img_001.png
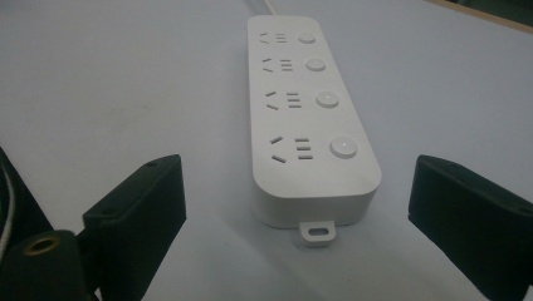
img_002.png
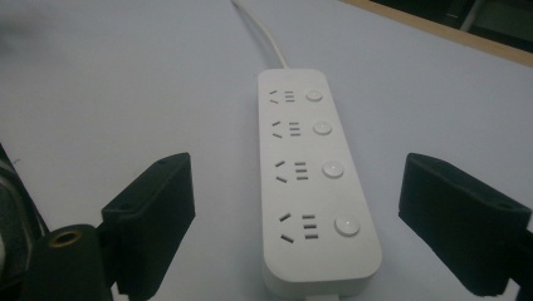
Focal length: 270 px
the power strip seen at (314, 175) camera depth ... 187 mm.
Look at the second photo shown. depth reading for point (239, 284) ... 169 mm.
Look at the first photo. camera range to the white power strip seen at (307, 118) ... 165 mm.
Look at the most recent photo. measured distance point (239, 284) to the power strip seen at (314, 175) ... 85 mm.
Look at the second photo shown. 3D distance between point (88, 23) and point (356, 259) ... 475 mm.
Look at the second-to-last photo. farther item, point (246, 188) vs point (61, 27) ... Point (61, 27).
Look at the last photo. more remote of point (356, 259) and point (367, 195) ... Point (367, 195).
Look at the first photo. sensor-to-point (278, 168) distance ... 139 mm.
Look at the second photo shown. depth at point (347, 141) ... 254 mm.
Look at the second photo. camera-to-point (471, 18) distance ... 1488 mm.
